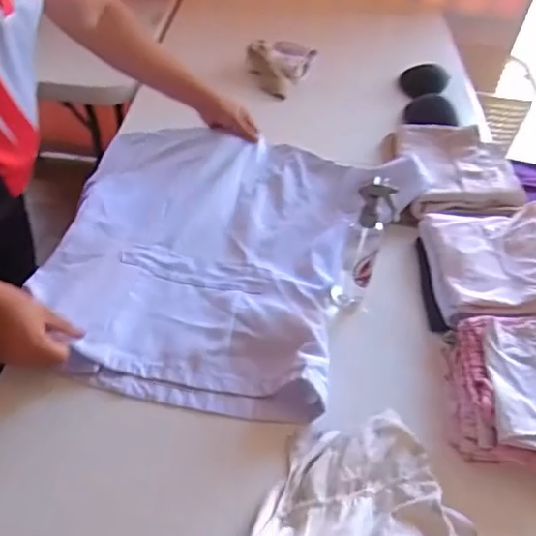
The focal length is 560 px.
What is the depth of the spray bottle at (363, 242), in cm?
75.0
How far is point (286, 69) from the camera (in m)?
1.251
